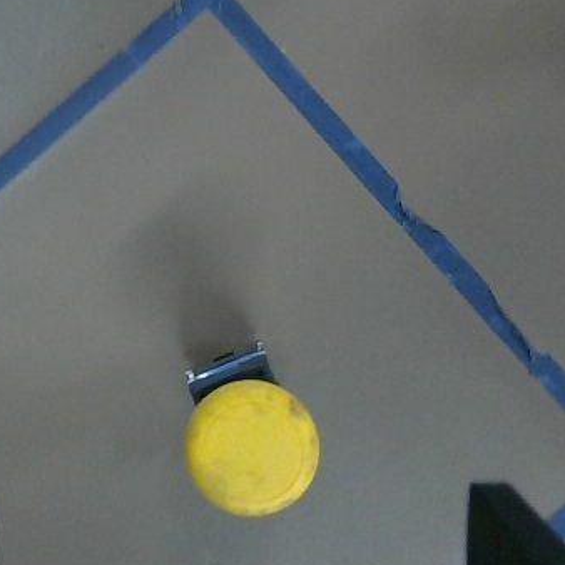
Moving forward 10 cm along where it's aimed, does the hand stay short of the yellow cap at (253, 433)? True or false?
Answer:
False.
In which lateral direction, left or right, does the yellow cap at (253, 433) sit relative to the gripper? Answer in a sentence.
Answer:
Compared with the jaws, the yellow cap at (253, 433) is off to the right.
